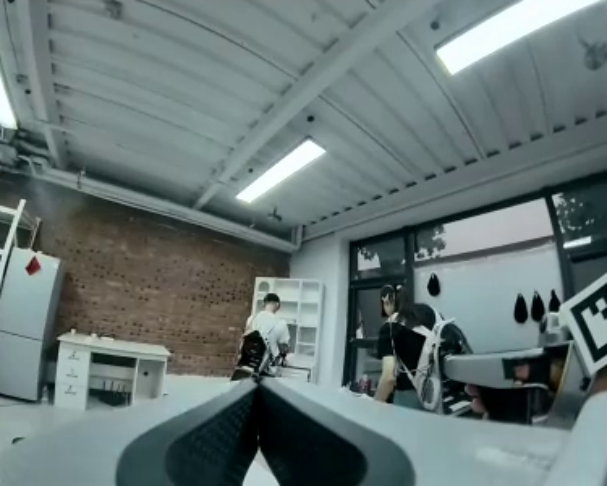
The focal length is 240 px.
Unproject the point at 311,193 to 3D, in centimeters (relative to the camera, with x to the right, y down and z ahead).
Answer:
(11.6, -67.2, 332.5)

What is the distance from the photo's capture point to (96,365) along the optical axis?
6.845 ft

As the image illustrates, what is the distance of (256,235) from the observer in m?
3.819

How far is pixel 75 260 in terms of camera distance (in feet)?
7.503

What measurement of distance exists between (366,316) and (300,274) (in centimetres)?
134.2

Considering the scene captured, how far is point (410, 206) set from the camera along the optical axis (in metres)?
3.001

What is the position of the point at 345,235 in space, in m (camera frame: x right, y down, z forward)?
(0.651, -0.115, 3.813)

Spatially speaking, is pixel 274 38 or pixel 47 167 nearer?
pixel 274 38

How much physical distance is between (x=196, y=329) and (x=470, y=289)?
11.829 ft

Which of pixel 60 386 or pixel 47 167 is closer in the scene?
pixel 60 386

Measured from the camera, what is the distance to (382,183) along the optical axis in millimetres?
3018

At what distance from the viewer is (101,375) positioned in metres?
2.102

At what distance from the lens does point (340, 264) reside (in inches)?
146.74

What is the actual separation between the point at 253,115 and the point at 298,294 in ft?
8.060

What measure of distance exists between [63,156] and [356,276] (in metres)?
4.471

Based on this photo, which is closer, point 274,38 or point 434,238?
point 274,38

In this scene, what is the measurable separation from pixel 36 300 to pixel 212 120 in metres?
2.547

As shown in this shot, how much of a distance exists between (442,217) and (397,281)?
101.6 cm

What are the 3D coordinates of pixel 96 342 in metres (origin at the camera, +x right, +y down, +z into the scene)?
(-2.246, 1.092, 1.967)

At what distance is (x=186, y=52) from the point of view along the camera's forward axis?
142.2cm

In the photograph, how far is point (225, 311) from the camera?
356.0 cm
